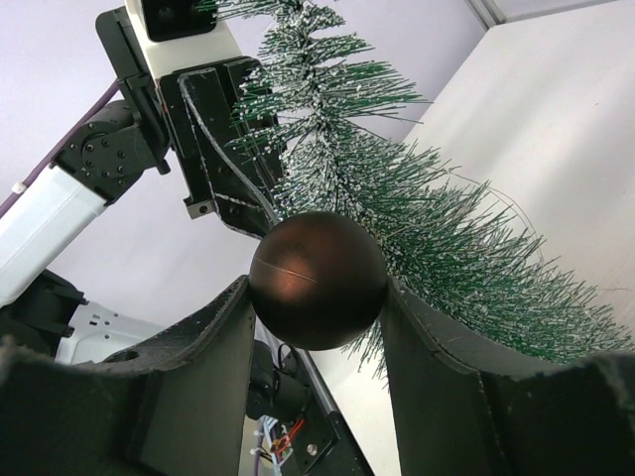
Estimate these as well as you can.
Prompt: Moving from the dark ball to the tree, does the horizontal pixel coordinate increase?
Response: yes

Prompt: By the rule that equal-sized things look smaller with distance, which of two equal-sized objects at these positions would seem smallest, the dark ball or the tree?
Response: the tree

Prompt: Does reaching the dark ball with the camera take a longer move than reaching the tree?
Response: no

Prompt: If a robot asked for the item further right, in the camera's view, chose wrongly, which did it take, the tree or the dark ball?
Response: the dark ball

